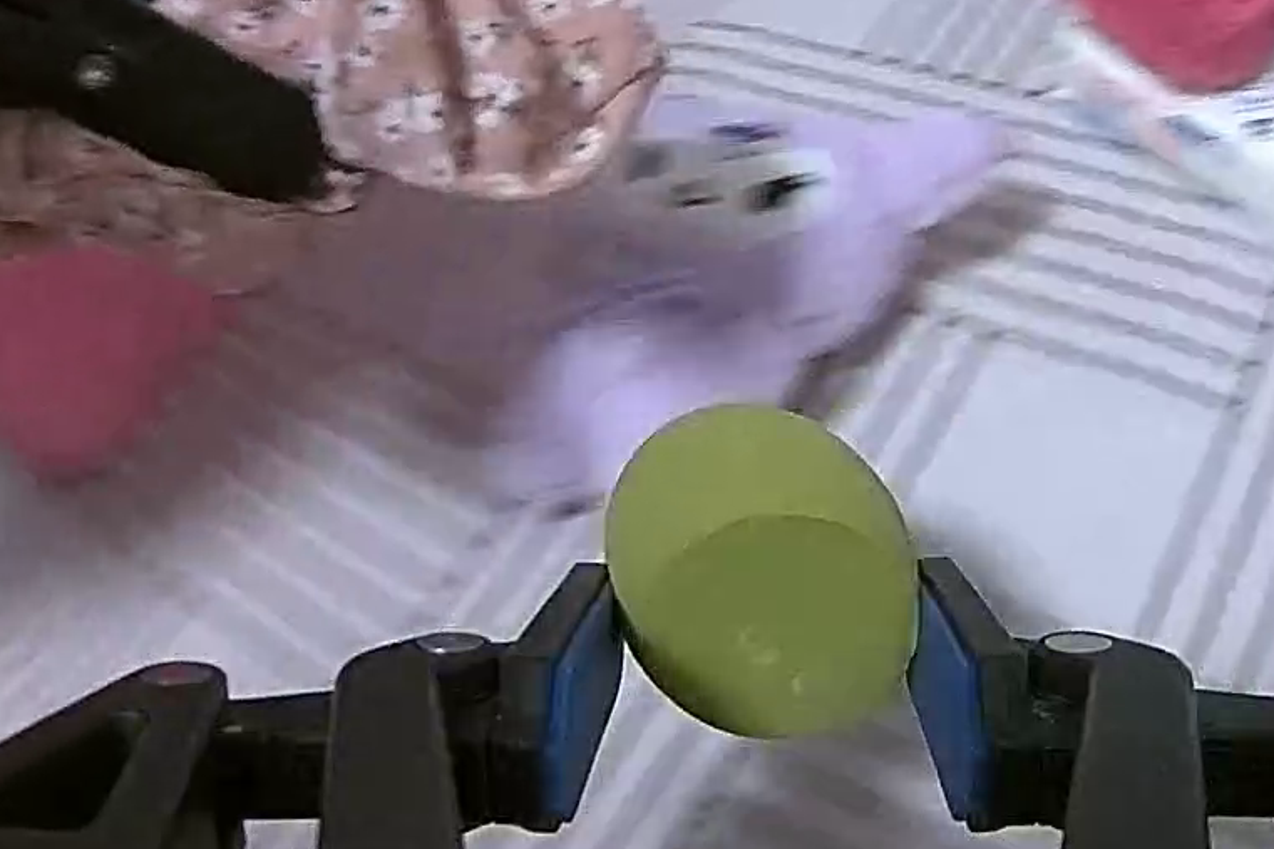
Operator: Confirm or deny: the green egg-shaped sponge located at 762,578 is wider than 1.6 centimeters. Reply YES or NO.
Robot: YES
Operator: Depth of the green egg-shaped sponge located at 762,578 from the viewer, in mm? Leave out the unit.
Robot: 139
